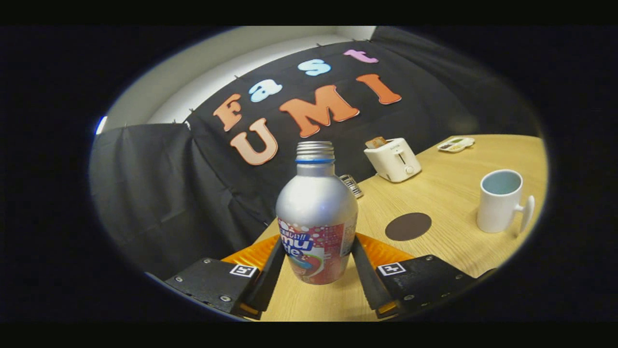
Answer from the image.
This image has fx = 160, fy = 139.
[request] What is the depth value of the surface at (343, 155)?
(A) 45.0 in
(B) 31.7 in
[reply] B
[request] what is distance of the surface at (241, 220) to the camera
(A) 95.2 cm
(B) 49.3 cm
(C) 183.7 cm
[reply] A
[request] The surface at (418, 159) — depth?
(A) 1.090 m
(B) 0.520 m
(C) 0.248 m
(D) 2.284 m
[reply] B
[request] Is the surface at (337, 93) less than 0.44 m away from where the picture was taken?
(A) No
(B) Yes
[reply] A
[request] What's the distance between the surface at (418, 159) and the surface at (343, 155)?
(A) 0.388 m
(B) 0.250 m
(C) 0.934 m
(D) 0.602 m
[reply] A
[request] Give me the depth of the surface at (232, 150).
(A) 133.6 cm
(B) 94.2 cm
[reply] B
